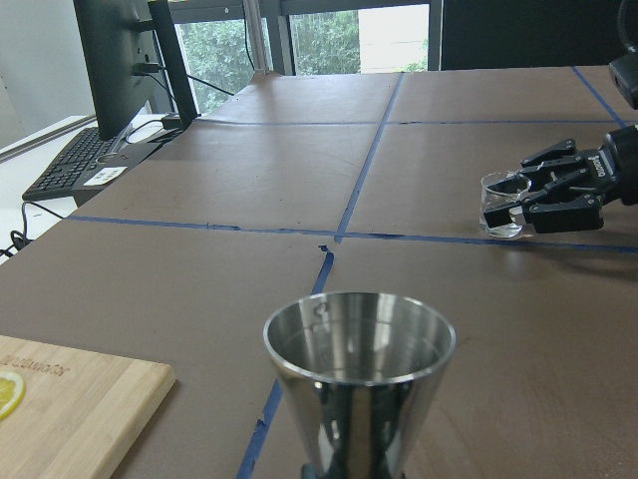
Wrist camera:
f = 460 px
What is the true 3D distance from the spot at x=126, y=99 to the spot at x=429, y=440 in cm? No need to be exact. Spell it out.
eighty-five centimetres
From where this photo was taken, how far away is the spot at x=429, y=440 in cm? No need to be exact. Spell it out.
thirty-two centimetres
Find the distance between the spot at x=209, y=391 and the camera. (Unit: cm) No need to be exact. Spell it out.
thirty-seven centimetres
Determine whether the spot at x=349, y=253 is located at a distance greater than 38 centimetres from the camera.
yes
